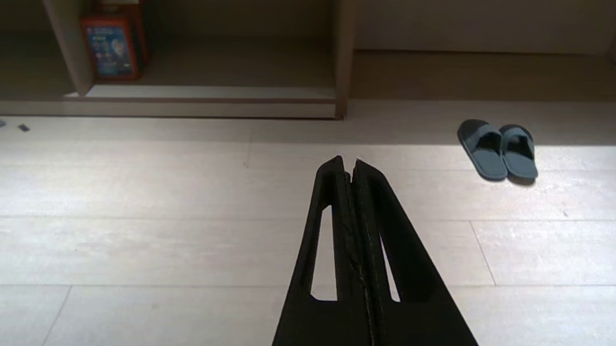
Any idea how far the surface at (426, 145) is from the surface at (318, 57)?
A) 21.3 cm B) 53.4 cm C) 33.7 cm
B

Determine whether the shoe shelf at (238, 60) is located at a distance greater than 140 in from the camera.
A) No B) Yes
A

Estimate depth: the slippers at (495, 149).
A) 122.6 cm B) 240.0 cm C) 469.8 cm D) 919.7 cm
A

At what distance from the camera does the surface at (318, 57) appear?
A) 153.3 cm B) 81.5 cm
A

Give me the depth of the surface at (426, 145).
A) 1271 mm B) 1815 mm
A

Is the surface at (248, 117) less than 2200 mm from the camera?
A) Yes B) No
A

